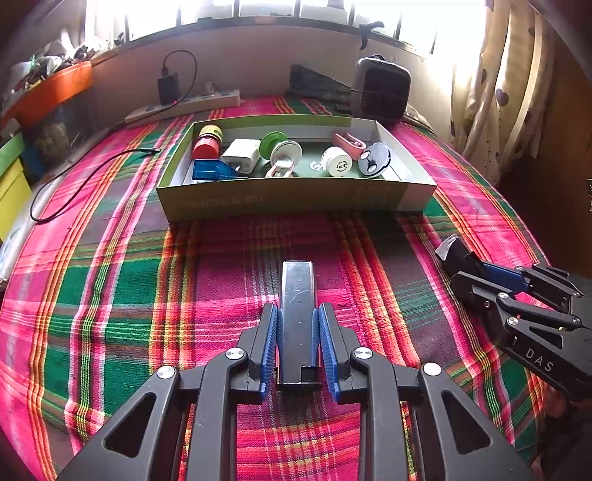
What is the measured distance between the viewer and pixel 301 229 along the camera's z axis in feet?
0.575

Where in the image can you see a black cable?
[80,188]

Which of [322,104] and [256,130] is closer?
[256,130]

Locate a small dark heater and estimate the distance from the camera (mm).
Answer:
(381, 89), 324 mm

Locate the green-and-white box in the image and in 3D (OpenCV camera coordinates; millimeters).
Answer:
[289, 198], at (-5, -40, 171)

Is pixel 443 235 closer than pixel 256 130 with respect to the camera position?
Yes

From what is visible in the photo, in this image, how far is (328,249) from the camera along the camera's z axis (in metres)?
0.166

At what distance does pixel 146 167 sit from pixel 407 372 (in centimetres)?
31.3

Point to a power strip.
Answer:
[185, 107]

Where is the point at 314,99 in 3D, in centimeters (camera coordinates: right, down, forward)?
(4.5, -36.2, 45.5)

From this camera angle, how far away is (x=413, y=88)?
0.484m

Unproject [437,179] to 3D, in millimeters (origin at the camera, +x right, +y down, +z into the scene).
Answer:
(194, -99, 259)

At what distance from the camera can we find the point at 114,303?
0.120m

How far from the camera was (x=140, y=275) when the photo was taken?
0.450 ft

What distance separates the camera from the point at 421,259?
167mm

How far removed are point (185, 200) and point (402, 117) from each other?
436 millimetres

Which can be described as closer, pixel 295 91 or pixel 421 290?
pixel 421 290

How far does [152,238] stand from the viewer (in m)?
0.158

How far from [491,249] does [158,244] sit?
326 mm

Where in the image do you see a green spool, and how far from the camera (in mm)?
(273, 140), 212 mm

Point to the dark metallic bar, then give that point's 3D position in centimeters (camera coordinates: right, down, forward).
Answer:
[298, 318], at (0.1, 3.2, 10.7)

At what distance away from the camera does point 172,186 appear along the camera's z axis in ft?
0.470

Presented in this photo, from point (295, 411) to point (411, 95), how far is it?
76.5 centimetres
